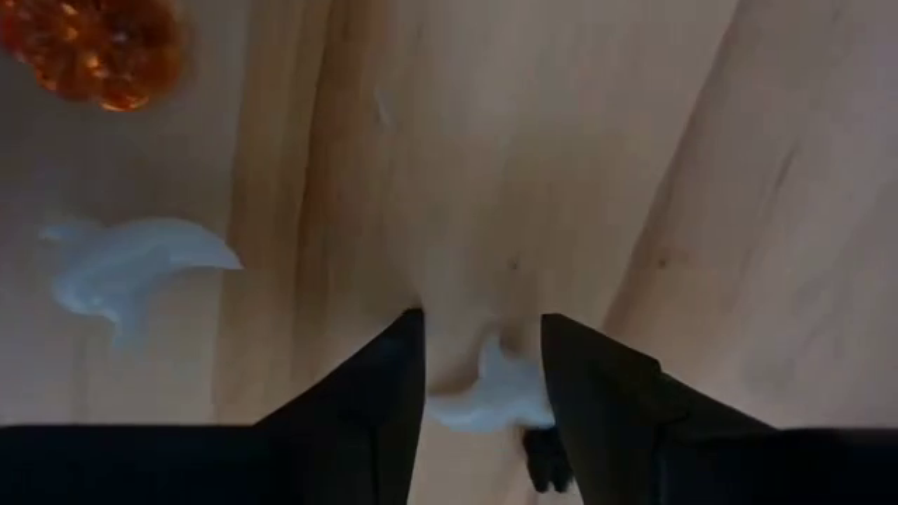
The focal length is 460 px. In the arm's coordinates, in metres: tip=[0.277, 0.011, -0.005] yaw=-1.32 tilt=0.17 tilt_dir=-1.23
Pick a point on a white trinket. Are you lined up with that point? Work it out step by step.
White trinket: pixel (483, 396)
Going straight down, the gripper lands at: (490, 327)
Gap right in the image ≈ -0.001 m
Gap up in the image ≈ -0.021 m
Image right, in the arm's axes = (cos(yaw), sin(yaw)) = (cos(-1.32), sin(-1.32)) = (0.248, -0.969)
Image up, in the arm's axes = (-sin(yaw), cos(yaw)) = (0.969, 0.248)
Move = gap right × image right + gap up × image up = -0.001 × (0.248, -0.969) + (-0.021) × (0.969, 0.248) = (-0.021, -0.004) m
Target = tip + move = (0.277, 0.011) + (-0.021, -0.004) = (0.256, 0.007) m
Length of the move = √((-0.021)² + (-0.004)²) = 0.021 m
Lined up (within 0.02 m)? 0.021 ≥ 0.02, so no
